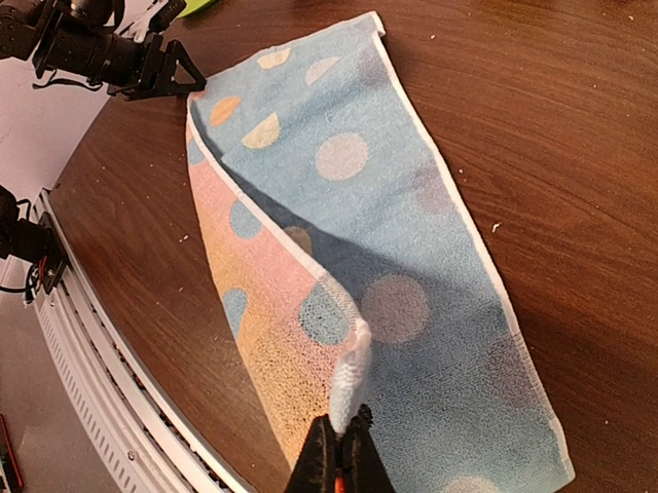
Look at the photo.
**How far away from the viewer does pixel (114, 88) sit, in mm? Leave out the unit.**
334

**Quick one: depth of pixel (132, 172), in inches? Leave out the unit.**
15.9

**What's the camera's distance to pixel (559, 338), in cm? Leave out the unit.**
17.3

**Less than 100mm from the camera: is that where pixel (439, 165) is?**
No.

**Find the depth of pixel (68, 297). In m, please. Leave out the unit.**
0.385

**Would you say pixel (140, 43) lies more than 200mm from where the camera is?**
Yes.

